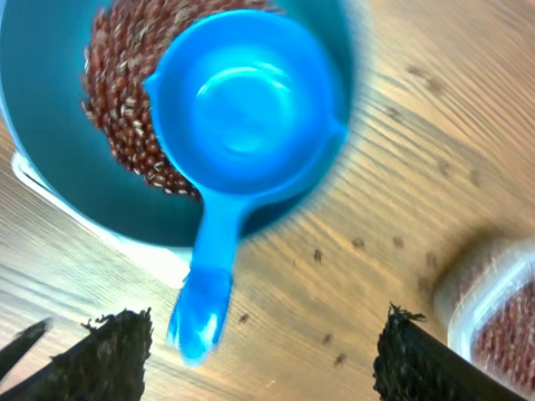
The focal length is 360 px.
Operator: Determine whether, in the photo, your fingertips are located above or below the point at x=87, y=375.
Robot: above
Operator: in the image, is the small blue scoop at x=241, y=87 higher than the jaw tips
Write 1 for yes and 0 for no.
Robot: 1
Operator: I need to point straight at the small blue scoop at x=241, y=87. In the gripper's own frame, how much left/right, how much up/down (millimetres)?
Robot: left by 17mm, then up by 43mm
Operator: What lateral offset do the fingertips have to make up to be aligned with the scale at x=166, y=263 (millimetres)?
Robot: left by 78mm
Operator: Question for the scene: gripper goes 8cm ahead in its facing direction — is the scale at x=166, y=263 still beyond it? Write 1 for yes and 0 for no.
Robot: 1
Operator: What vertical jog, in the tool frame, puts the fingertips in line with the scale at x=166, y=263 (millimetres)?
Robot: down by 86mm
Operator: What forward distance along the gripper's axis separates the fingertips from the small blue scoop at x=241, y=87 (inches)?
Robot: approx. 5.8in
